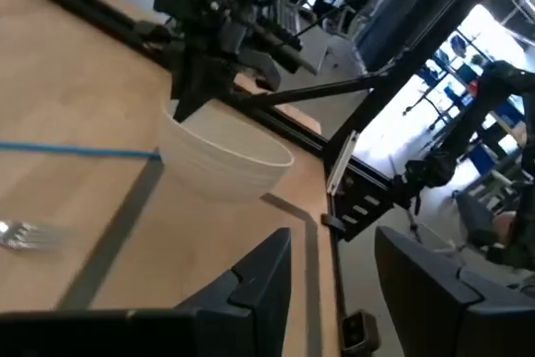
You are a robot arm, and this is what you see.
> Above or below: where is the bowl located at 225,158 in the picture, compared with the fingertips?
above
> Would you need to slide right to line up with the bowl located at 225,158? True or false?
false
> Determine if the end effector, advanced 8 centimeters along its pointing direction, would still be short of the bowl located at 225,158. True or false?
true
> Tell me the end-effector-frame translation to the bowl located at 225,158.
7.8 centimeters left, 2.1 centimeters down and 17.4 centimeters forward
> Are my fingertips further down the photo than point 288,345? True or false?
false
